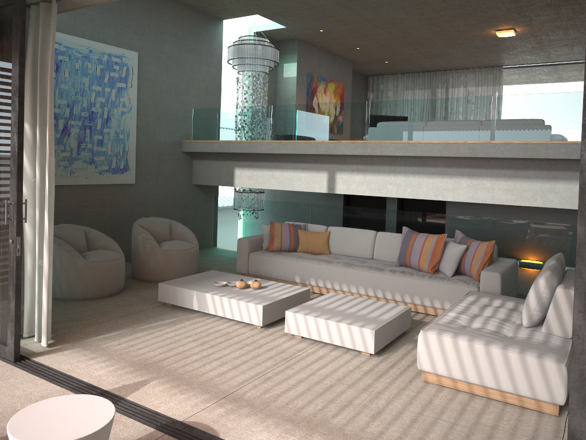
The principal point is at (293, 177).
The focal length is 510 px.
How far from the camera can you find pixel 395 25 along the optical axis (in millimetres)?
9585

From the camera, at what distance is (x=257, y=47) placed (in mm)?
9333

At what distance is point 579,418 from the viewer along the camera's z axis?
6.54 feet

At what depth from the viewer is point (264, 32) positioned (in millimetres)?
10401

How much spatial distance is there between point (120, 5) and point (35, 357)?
542 centimetres

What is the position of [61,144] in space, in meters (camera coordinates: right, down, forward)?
(-3.15, -0.45, 6.88)

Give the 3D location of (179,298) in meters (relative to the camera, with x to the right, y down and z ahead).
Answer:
(-1.23, 1.30, 5.46)

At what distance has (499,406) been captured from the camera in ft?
11.4

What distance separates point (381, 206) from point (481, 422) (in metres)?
5.91

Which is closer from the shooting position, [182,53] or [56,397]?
[56,397]

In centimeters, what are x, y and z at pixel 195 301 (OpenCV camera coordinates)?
(-103, 131, 534)

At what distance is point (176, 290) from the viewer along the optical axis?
5.49 meters

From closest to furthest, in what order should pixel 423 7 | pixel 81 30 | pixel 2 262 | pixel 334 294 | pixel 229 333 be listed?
pixel 2 262
pixel 229 333
pixel 334 294
pixel 81 30
pixel 423 7

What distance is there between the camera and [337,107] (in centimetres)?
739

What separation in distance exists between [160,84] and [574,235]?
21.2 feet

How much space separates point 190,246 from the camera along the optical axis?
274 inches

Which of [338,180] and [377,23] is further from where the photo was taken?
[377,23]

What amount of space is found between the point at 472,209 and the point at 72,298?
19.4 feet

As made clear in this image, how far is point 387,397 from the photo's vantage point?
3565 mm

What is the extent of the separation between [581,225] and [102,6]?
282 inches

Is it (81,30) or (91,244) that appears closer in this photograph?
(91,244)

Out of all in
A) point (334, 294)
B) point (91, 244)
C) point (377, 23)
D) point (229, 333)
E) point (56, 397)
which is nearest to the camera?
point (56, 397)

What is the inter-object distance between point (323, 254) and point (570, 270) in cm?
320
